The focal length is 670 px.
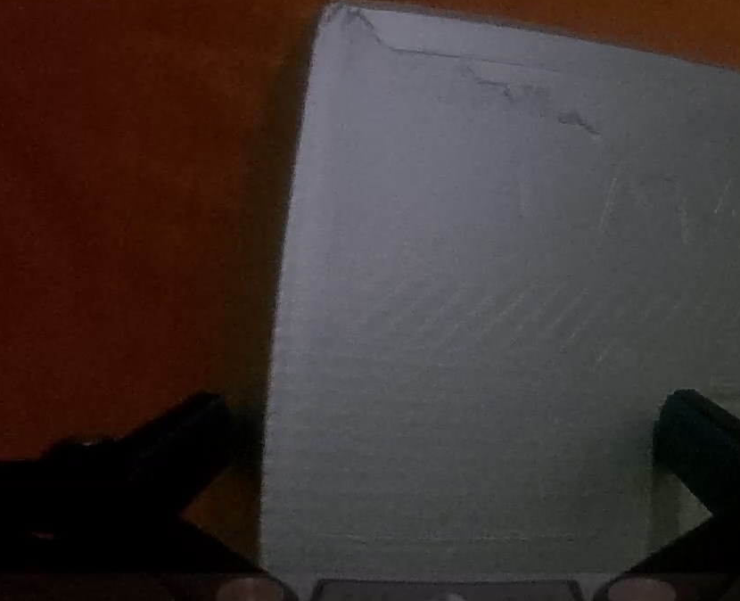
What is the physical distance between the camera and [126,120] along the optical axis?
0.330 meters

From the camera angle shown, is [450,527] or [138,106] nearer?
[450,527]

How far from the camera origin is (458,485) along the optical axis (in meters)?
0.131

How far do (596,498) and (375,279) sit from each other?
0.218ft

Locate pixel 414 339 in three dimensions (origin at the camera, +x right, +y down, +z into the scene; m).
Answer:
(0.009, 0.008, 0.140)

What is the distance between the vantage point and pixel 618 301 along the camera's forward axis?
146 millimetres

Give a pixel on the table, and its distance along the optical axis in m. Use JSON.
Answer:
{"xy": [8, 71], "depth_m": 0.337}

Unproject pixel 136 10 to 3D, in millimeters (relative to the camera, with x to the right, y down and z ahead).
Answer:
(-146, -171, 360)

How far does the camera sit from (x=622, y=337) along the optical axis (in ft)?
0.473

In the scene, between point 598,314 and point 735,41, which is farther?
point 735,41

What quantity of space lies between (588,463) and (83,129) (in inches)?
11.93

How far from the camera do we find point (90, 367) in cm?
28.1

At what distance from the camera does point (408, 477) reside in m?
0.131

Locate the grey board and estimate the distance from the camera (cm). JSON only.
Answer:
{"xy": [677, 267], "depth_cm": 15.0}

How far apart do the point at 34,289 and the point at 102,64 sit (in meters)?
0.138

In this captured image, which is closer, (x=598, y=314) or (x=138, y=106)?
(x=598, y=314)

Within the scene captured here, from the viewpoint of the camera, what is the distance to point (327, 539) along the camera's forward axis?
125mm

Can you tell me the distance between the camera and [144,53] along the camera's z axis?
0.347m

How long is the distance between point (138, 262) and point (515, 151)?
0.680ft
